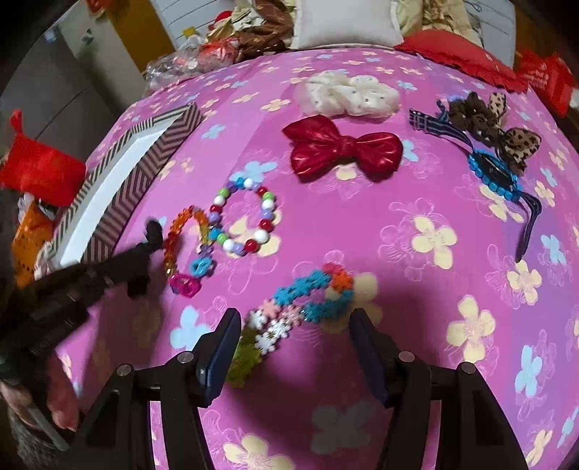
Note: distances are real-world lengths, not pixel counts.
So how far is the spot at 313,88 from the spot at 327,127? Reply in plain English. The straight-line distance between the spot at 313,88 and the spot at 327,127 is 3.9 in.
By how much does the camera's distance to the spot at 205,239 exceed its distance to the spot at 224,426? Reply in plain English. The difference in camera distance, the spot at 205,239 minus the spot at 224,426, is 2.4 in.
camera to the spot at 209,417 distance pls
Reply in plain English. The spot at 209,417 has a depth from the camera of 4.4 in.
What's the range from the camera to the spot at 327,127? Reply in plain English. In camera coordinates, the spot at 327,127 has a depth of 7.0 in.
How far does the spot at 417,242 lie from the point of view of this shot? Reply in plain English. Judging by eye, the spot at 417,242 is 5.3 in from the camera.
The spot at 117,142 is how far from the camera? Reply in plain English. The range from the camera to the spot at 117,142 is 12.6 in.
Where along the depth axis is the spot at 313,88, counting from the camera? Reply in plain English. Measured from the camera, the spot at 313,88 is 8.6 in away.
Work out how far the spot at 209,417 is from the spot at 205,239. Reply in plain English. The estimated distance from the spot at 205,239 to the spot at 209,417 is 5.3 in.
